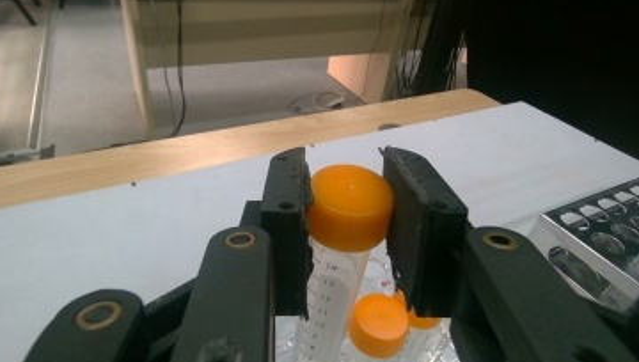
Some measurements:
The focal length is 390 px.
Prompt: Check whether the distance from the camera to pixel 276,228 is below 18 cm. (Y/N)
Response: Y

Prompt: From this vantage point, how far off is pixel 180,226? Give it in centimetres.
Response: 32.9 cm

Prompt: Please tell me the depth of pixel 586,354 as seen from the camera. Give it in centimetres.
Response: 4.9 cm

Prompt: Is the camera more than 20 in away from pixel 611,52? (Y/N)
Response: Y

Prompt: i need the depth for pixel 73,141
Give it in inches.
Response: 62.2 in

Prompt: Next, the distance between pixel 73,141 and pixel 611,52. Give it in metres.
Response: 1.893 m

